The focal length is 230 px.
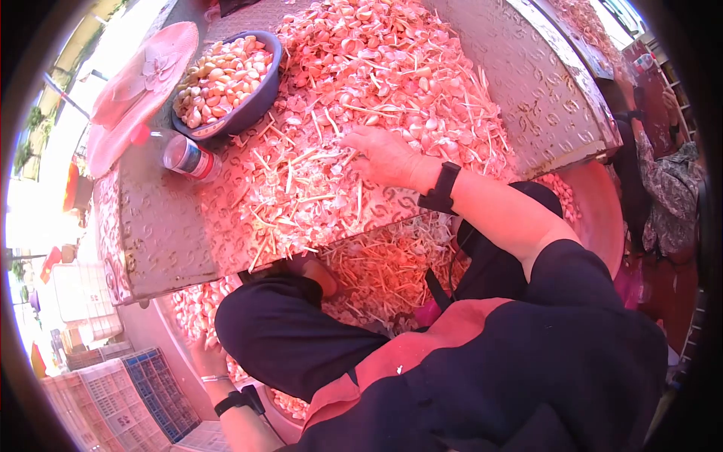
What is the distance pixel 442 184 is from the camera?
0.27 metres

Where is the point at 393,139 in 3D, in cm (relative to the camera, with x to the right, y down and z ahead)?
(4.6, -13.2, 30.0)

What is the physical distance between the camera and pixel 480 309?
241 millimetres

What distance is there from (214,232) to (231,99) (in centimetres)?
26.5

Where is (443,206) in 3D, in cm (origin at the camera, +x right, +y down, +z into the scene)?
(11.4, -3.8, 29.9)

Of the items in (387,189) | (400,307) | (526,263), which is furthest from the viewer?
(400,307)

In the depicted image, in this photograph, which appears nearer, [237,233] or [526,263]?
[526,263]

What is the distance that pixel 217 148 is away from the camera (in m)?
0.43

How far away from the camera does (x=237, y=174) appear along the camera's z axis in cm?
41.5

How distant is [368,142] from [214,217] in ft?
1.13

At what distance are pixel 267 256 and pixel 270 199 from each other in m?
0.10

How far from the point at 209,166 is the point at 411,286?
601 mm

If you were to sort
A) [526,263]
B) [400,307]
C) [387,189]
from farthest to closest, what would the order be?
1. [400,307]
2. [387,189]
3. [526,263]

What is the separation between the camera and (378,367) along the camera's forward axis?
0.925ft

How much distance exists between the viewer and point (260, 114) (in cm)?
39.7

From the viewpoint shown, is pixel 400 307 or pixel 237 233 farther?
pixel 400 307

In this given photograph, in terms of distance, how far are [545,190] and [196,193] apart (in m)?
0.67

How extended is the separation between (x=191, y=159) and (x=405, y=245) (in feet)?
1.85

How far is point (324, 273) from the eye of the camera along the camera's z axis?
27.24 inches

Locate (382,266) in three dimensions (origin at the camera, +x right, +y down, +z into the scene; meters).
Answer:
(0.064, 0.092, 0.670)

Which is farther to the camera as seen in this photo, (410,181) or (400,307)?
(400,307)

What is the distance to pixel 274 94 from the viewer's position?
0.41m

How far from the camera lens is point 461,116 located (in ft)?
1.16
